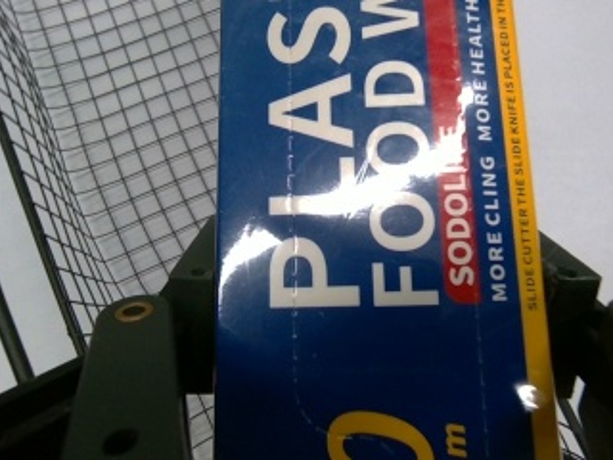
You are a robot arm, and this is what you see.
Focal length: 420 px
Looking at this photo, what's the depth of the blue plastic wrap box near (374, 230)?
About 7.5 cm.
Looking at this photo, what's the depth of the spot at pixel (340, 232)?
About 7.6 cm.
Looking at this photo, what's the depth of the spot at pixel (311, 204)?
About 7.7 cm.
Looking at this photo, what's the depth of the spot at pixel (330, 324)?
About 7.2 cm.
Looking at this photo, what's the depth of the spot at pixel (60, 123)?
About 24.4 cm.
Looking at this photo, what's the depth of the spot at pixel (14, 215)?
About 23.4 cm.
